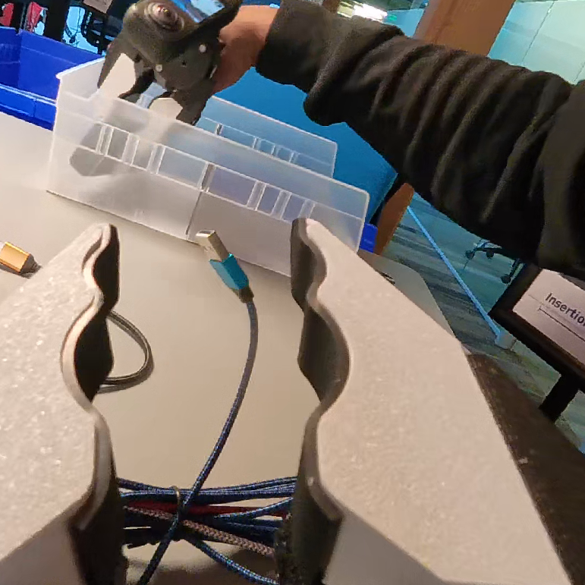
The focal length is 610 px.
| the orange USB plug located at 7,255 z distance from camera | 37.9 cm |
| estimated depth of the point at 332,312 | 10.4 cm |
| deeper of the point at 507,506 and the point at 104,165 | the point at 104,165 |
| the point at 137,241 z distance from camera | 51.0 cm |
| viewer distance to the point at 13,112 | 72.7 cm |
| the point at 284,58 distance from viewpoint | 56.0 cm |
